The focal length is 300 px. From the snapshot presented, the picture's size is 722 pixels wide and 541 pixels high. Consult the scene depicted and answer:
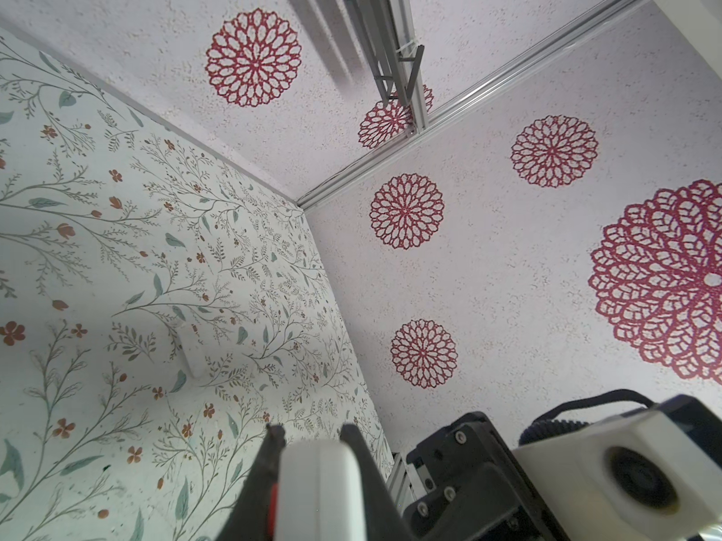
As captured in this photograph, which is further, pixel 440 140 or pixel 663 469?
pixel 440 140

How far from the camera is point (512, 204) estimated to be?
32.52 inches

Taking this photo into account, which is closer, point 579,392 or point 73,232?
point 73,232

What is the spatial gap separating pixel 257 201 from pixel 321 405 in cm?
43.1

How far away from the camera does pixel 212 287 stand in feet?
1.377

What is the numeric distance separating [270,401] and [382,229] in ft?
1.925

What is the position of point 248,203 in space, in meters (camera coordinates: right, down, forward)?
(-0.246, -0.135, 0.621)

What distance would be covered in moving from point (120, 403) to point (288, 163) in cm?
65.9

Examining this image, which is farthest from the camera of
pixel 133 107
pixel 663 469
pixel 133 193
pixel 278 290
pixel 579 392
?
pixel 579 392

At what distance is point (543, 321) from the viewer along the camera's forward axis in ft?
2.591

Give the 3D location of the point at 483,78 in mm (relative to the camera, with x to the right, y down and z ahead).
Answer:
(306, -465, 833)

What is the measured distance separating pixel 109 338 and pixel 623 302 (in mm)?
943

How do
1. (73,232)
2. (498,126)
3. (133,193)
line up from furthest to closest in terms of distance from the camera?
(498,126), (133,193), (73,232)

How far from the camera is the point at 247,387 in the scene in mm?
409

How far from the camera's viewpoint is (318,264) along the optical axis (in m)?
0.859

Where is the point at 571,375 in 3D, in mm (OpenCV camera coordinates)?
(468, 222, 768)

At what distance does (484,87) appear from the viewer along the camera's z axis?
839 millimetres

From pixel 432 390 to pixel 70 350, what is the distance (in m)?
0.788

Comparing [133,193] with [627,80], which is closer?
[133,193]

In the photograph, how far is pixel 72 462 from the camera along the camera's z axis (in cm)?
20.3

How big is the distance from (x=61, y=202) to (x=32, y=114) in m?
0.099

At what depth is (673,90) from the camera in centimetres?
76.2

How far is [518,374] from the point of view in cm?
79.6
